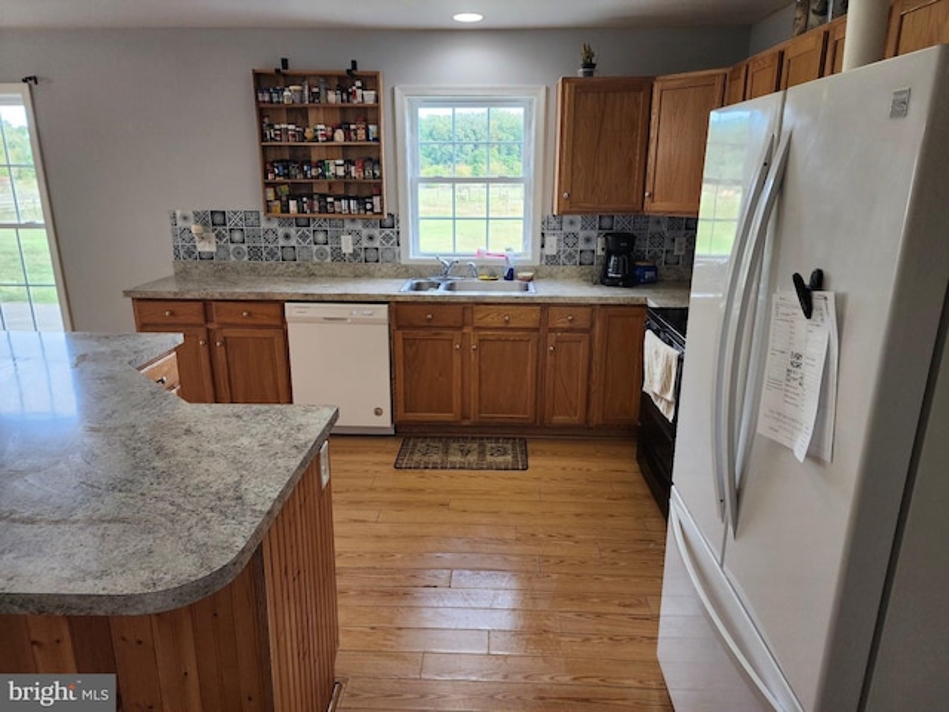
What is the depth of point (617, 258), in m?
3.741
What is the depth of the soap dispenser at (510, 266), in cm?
393.4
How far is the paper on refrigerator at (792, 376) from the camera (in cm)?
105.8
